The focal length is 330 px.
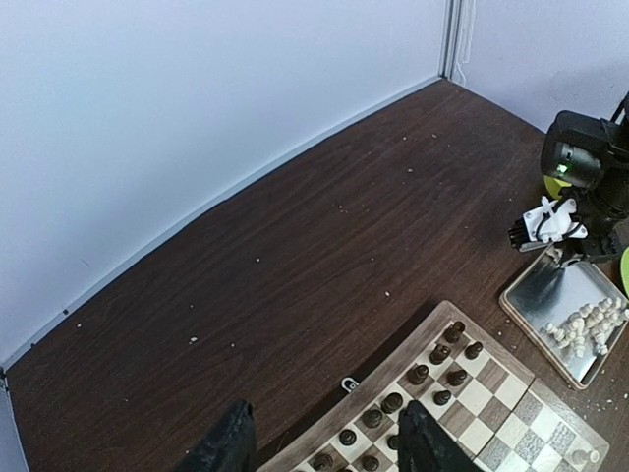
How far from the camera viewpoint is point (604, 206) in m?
0.265

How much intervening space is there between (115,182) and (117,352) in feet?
0.780

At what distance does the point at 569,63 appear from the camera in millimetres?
473

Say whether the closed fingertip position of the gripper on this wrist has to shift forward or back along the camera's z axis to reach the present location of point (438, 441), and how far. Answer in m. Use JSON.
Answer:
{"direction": "back", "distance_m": 0.026}

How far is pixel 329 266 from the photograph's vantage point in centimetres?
43.3

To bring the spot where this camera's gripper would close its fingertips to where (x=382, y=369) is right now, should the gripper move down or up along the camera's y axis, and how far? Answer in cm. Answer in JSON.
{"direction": "down", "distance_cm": 7.7}

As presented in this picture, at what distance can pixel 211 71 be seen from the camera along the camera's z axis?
398 mm

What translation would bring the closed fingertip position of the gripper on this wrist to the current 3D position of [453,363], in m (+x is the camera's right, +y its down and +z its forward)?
(0.139, 0.073, 0.229)

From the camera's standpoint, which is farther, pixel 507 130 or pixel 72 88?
pixel 507 130

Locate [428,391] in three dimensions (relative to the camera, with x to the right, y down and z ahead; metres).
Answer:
(0.108, 0.151, 0.308)

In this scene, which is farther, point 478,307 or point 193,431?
point 478,307

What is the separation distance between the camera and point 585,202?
0.294m

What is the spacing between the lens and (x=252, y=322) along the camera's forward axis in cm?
39.7

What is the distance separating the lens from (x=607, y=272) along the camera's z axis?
0.378 meters

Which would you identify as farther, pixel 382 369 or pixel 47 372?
pixel 47 372

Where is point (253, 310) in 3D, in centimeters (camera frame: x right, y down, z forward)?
(-8.8, 8.1, 40.7)

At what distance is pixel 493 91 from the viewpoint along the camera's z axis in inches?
26.46

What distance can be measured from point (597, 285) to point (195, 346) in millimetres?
566

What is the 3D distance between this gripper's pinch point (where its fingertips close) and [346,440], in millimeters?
237

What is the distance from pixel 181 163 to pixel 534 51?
0.726 m

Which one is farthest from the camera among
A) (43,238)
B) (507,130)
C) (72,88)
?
(507,130)

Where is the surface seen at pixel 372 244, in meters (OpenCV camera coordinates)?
(0.068, -0.002, 0.447)

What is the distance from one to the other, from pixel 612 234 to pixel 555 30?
1.501ft

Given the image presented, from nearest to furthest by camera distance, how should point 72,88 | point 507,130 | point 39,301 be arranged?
point 72,88 < point 39,301 < point 507,130

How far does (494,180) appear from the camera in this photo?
1.625 ft

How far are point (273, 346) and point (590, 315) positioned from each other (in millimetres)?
423

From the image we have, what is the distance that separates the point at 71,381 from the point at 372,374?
42.4 cm
